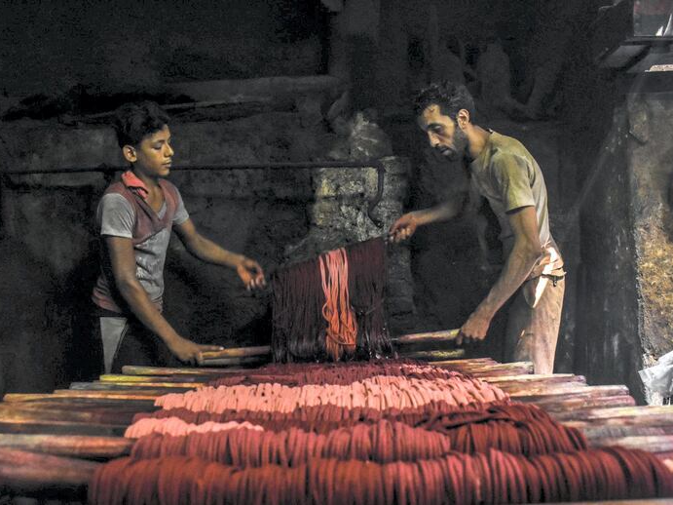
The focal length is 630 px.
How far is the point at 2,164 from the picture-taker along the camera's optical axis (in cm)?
474

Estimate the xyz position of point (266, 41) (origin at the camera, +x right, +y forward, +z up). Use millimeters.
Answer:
(-585, 5232, 1760)

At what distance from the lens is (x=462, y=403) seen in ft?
6.82

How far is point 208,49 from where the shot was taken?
5206 millimetres

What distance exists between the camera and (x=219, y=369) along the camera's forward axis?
9.90 feet

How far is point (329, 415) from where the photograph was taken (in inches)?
76.6

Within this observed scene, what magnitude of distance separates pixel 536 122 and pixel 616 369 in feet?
6.46

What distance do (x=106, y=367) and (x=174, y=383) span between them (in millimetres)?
1500

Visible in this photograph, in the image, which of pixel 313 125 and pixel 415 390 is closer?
pixel 415 390

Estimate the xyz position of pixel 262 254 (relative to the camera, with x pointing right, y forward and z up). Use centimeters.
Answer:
(-56, 477, -2)

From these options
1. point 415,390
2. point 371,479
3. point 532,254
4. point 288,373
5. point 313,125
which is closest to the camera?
point 371,479

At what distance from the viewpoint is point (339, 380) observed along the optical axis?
2498mm

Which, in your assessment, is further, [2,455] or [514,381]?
[514,381]

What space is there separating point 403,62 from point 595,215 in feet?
6.25

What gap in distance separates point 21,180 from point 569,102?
4154 millimetres

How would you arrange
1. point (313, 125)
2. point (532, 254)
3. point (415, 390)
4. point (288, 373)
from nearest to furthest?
point (415, 390) < point (288, 373) < point (532, 254) < point (313, 125)

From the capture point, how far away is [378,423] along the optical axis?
172 cm

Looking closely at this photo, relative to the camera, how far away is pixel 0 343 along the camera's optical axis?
447 centimetres

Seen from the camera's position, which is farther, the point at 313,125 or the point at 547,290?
the point at 313,125

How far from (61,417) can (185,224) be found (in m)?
2.23

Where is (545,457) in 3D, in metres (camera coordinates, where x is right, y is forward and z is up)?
(0.51, 1.53, -0.50)

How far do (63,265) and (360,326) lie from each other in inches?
99.8

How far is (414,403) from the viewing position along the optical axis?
210 cm
